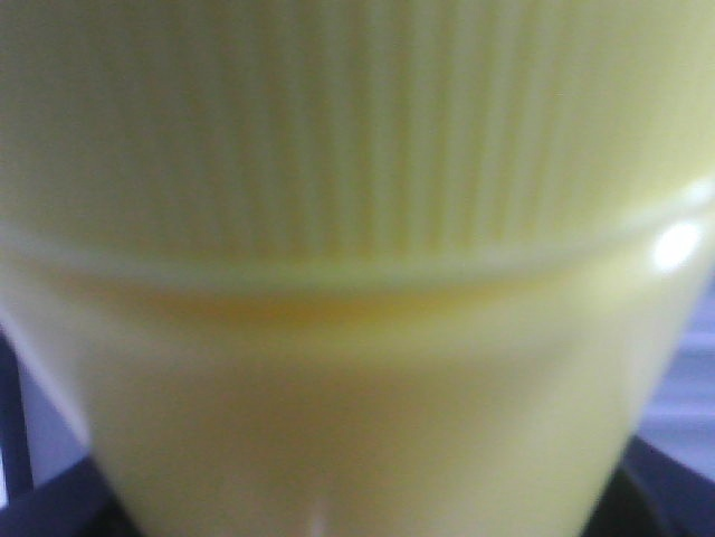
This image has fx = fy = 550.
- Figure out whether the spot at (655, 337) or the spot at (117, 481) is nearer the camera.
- the spot at (117, 481)
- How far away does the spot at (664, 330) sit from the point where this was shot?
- 15.3 centimetres
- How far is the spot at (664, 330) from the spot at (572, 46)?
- 11.9 centimetres
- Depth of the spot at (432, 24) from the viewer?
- 5.2 centimetres
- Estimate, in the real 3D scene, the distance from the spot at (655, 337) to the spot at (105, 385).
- 14.4 centimetres
